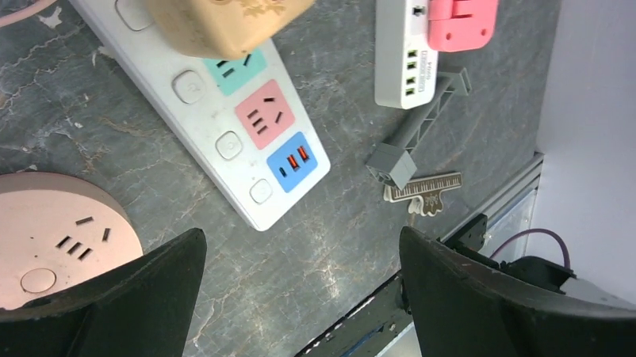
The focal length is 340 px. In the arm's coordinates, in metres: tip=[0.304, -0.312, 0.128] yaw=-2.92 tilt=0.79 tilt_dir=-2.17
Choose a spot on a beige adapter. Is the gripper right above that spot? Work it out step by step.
Beige adapter: pixel (216, 29)
Spot straight below the gripper: (218, 180)
Error right in the picture ≈ -0.020 m
Error up in the picture ≈ 0.081 m
Picture right, in the arm's axes = (cos(yaw), sin(yaw)) = (cos(-2.92), sin(-2.92)) = (-0.976, -0.220)
Picture up, in the arm's axes = (-sin(yaw), cos(yaw)) = (0.220, -0.976)
Move = error right × picture right + error up × picture up = -0.020 × (-0.976, -0.220) + 0.081 × (0.220, -0.976) = (0.037, -0.075) m
Target = tip + move = (0.304, -0.312) + (0.037, -0.075) = (0.341, -0.387) m
Length of the move = √(0.037² + (-0.075)²) = 0.084 m
Lined up (within 0.02 m)? 0.084 ≥ 0.02, so no
